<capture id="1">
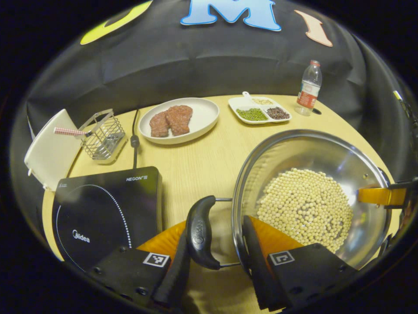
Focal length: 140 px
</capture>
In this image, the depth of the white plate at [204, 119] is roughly 370 mm.
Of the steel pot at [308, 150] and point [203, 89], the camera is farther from point [203, 89].
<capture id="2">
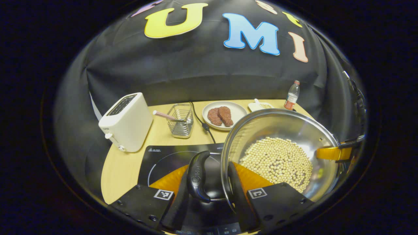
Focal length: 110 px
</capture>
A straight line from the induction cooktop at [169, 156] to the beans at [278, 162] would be 285 mm long.
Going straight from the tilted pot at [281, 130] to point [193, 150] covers 253 mm.
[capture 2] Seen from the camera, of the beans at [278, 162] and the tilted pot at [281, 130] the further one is the tilted pot.
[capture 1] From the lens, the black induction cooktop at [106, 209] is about 144 mm away.
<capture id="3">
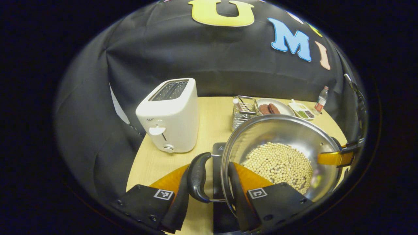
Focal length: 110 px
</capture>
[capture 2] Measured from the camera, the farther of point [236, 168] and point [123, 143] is point [123, 143].
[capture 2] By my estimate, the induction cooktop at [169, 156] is 273 mm from the camera.
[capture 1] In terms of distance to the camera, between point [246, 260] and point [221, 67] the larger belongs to point [221, 67].
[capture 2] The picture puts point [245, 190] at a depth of 70 mm.
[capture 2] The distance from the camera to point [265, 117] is 205 mm.
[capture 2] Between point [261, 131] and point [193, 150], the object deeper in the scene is point [193, 150].
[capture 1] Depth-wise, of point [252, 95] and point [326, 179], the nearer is point [326, 179].
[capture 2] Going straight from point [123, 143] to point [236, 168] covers 384 mm.
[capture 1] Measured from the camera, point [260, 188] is 187 mm away.
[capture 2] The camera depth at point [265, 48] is 407 mm.
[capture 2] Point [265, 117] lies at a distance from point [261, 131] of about 40 mm.
